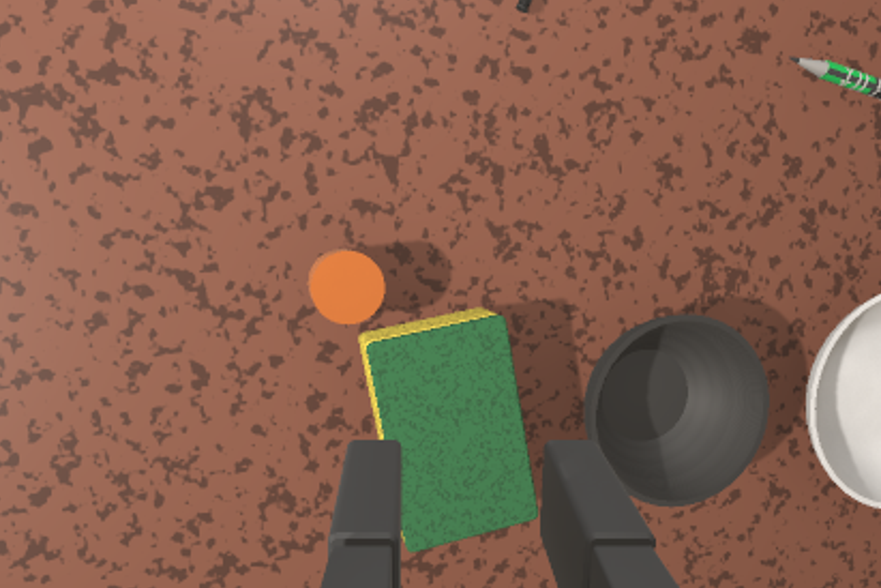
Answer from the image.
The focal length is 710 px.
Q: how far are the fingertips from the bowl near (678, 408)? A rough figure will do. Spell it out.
twenty-nine centimetres

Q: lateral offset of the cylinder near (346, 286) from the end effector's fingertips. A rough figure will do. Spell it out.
four centimetres left

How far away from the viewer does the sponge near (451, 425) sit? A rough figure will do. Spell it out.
thirty-one centimetres

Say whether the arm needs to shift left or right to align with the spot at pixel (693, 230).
right

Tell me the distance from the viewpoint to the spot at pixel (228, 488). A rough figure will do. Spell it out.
thirty-three centimetres

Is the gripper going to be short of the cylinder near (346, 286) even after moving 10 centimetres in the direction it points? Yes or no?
yes

